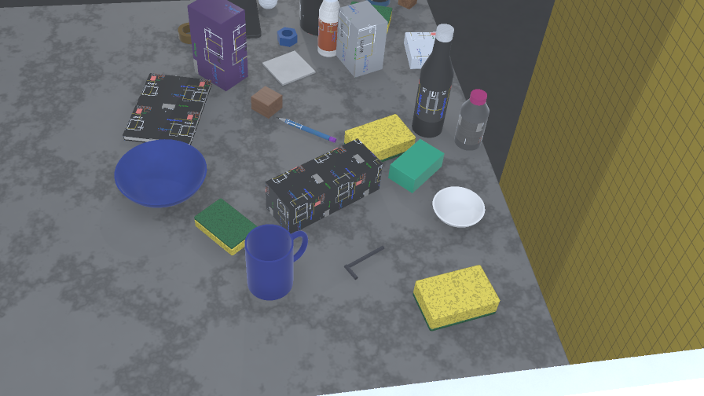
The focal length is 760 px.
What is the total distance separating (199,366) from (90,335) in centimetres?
17.4

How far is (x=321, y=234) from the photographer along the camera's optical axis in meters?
1.289

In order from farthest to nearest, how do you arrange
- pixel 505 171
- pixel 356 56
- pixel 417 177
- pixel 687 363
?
pixel 505 171 → pixel 356 56 → pixel 417 177 → pixel 687 363

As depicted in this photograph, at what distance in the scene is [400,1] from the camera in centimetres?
174.3

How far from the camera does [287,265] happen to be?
45.21 inches

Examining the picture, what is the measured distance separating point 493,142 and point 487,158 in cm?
143.4

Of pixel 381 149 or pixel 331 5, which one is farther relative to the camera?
pixel 331 5

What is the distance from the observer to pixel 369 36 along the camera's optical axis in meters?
1.505

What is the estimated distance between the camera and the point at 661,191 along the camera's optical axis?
1.493 m

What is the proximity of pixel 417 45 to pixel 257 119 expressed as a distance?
387 mm

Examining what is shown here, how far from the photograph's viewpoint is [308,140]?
143.7 cm

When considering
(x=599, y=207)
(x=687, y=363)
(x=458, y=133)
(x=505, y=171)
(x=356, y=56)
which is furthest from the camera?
(x=505, y=171)

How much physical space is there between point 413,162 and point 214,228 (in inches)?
14.67

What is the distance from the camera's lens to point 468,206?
4.411 feet

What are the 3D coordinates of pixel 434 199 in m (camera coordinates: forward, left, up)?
(1.325, -0.144, -0.003)

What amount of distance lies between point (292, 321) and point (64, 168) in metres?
0.517

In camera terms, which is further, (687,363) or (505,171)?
(505,171)

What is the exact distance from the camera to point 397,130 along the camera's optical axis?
141.7 cm

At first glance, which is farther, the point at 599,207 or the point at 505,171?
the point at 505,171

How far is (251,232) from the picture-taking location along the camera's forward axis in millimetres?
1156

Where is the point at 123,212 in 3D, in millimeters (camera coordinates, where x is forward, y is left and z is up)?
(1293, 388, -25)

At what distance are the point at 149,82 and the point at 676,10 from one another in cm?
100.7

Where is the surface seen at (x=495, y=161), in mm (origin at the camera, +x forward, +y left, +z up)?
(2773, -523, 133)
